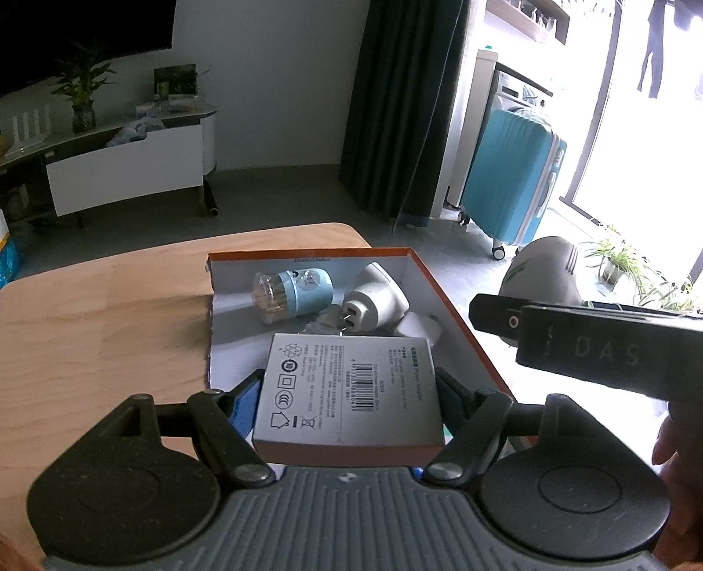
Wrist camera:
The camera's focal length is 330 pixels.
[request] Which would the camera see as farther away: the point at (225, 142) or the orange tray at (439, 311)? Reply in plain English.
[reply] Given the point at (225, 142) and the orange tray at (439, 311), the farther one from the lens is the point at (225, 142).
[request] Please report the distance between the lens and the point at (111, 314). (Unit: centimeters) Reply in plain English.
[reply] The distance between the lens and the point at (111, 314) is 26.3 centimetres.
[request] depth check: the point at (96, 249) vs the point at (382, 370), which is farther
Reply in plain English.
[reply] Of the point at (96, 249) and the point at (382, 370), the more remote from the camera is the point at (96, 249).
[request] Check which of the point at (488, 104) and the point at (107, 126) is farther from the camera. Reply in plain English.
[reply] Of the two, the point at (488, 104) and the point at (107, 126), the farther is the point at (488, 104).
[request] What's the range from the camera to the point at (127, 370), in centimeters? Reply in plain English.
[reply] The point at (127, 370) appears at a camera distance of 22.1 centimetres.
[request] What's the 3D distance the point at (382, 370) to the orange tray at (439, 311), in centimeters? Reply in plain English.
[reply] The real-world distance between the point at (382, 370) and the orange tray at (439, 311) is approximately 17.5 centimetres.
